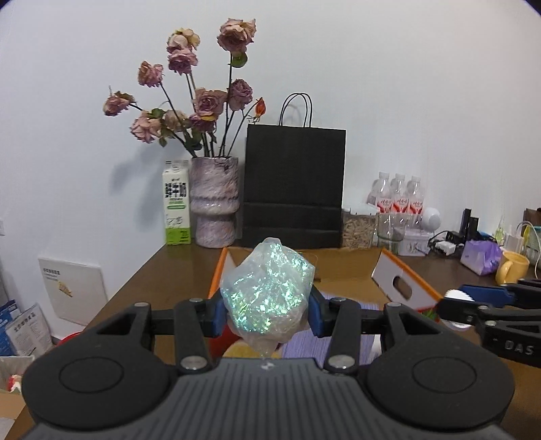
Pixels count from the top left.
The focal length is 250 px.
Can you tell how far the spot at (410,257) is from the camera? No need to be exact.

64 cm

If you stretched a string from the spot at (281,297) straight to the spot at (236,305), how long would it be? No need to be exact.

2 cm

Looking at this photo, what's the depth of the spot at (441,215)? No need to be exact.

76 cm

